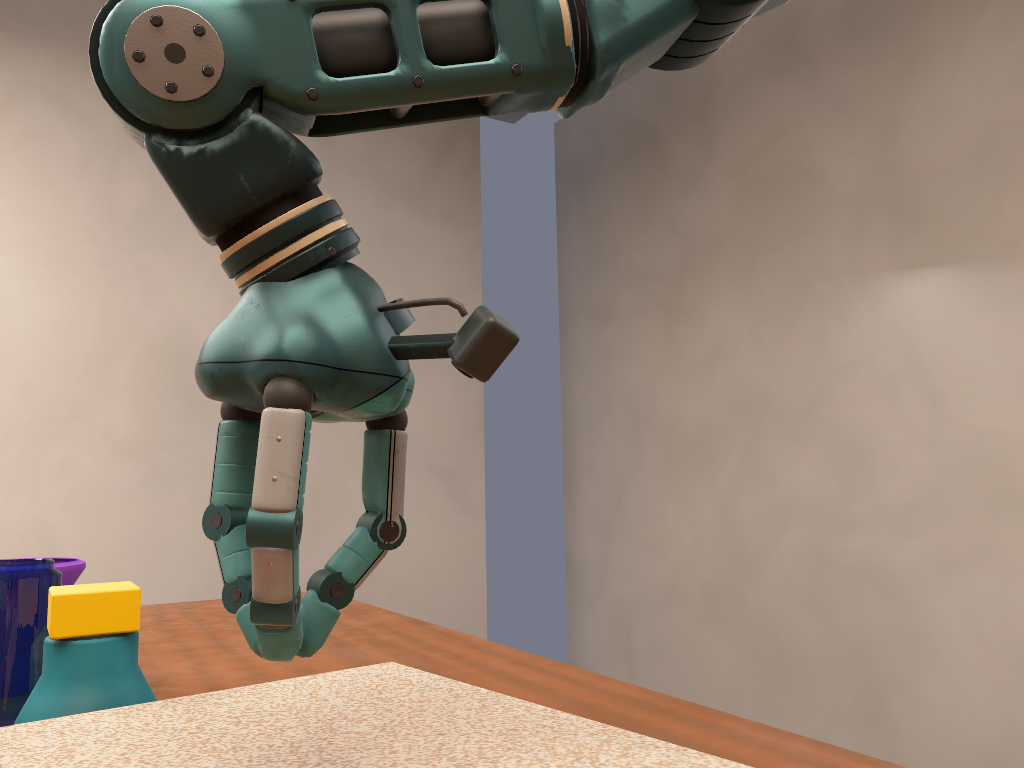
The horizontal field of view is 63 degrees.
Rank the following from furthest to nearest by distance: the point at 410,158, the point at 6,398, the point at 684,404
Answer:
the point at 410,158
the point at 684,404
the point at 6,398

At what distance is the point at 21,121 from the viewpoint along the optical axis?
2600 mm

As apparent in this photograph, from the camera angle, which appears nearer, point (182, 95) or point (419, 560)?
point (182, 95)

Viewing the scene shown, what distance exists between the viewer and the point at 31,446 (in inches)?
98.95

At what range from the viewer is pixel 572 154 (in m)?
3.801

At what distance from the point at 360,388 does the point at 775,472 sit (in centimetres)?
254.2

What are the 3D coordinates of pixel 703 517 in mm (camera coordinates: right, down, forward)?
(683, 476, 2974)

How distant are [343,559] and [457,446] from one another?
9.448ft

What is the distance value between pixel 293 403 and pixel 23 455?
257.7cm

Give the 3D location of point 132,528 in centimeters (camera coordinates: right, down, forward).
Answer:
(-119.6, 45.6, 262.9)

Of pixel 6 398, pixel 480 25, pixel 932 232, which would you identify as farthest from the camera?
pixel 6 398

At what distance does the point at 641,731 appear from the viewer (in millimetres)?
599

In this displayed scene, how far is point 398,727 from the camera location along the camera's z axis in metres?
0.479

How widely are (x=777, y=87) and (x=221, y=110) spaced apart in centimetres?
276.9

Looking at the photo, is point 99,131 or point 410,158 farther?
point 410,158

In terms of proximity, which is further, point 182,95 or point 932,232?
point 932,232

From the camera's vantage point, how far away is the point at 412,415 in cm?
316.5

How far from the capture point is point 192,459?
2.743 meters

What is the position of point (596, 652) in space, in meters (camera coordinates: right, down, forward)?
(0.352, 1.119, 3.474)

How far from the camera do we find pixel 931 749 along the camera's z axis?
2207mm

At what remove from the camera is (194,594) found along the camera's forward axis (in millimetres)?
2699

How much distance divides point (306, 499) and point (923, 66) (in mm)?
2345

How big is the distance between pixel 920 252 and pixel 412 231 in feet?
5.924
